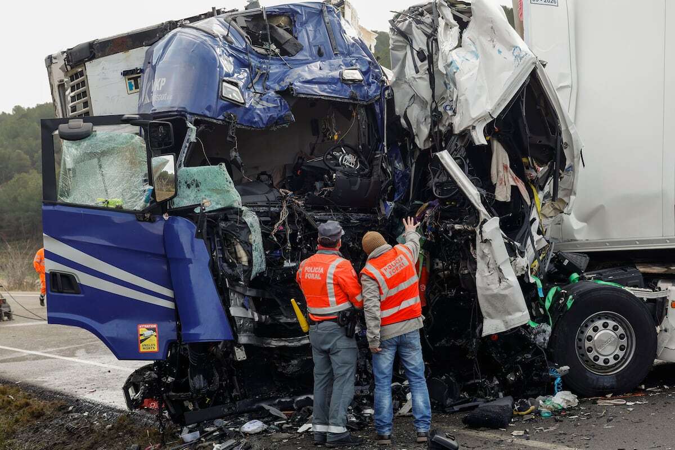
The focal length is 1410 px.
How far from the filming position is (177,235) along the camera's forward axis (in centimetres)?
997

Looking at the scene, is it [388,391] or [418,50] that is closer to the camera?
[388,391]

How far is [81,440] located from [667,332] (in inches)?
193

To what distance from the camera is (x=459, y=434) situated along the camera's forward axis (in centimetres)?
973

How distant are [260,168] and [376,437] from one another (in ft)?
10.2

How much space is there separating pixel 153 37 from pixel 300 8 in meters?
2.14

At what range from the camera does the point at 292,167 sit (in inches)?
475

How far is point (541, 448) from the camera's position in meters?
8.79

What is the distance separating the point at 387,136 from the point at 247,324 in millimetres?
2465

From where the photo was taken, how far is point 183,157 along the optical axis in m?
10.1

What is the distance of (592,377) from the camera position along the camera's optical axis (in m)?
11.1

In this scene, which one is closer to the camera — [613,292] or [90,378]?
[613,292]

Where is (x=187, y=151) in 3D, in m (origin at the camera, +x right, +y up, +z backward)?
(-1.08, 0.53, -10.12)

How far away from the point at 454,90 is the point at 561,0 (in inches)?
82.2

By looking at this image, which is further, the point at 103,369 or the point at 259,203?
the point at 103,369

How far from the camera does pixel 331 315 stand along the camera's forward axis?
9719 millimetres

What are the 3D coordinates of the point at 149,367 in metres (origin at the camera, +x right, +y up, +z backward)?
(-1.54, -1.17, -11.59)

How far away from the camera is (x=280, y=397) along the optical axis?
11187mm

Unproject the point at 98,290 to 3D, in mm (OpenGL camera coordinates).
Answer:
(-1704, -467, -10039)

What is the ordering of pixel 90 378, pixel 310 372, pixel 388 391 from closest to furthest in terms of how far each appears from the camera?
pixel 388 391 < pixel 310 372 < pixel 90 378

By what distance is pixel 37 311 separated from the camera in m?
29.7

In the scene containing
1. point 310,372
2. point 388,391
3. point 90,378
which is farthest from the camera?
point 90,378

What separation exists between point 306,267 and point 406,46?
9.09 ft
